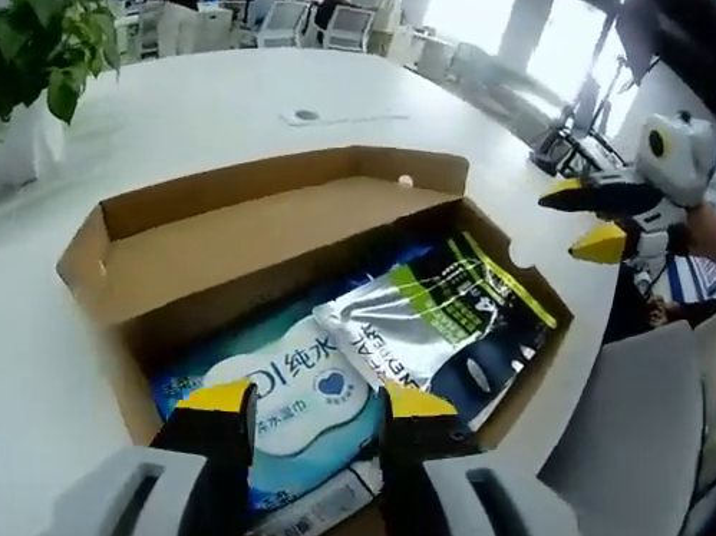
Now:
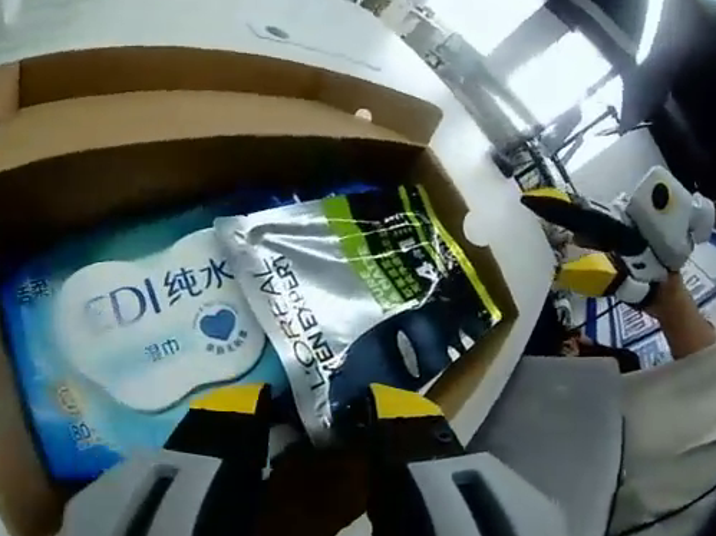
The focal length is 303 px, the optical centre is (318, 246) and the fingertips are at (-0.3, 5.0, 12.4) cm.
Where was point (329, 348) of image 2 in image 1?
[416, 383]
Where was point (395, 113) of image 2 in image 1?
[430, 174]
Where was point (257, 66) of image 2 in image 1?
[300, 162]
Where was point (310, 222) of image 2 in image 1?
[384, 293]
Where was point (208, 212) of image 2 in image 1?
[305, 303]
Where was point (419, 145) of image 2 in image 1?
[457, 198]
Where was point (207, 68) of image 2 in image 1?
[260, 176]
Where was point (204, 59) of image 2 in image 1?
[255, 170]
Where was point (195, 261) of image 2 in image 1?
[305, 342]
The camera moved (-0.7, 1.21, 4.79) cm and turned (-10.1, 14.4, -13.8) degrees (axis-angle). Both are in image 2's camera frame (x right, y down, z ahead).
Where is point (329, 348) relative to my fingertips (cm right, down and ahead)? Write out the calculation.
Match in image 1: (416, 383)
Lens distortion: too large to triangulate
Depth: about 12.8 cm
Right of the camera: about 0.5 cm
Down from the camera: about 4.5 cm
From the fingertips = (right, down, depth) - fingertips = (0.5, 4.5, 12.8) - (-0.3, 5.0, 12.4) = (0.8, -0.5, 0.4) cm
Between the fingers? yes
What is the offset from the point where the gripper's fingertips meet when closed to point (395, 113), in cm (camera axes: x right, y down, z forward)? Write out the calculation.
Match in image 1: (430, 174)
Lens distortion: too large to triangulate
Depth: about 24.4 cm
Right of the camera: about 6.9 cm
Down from the camera: about -11.8 cm
From the fingertips = (right, down, depth) - fingertips = (6.9, -11.8, 24.4) - (-0.3, 5.0, 12.4) = (7.2, -16.8, 12.0) cm
Between the fingers? no
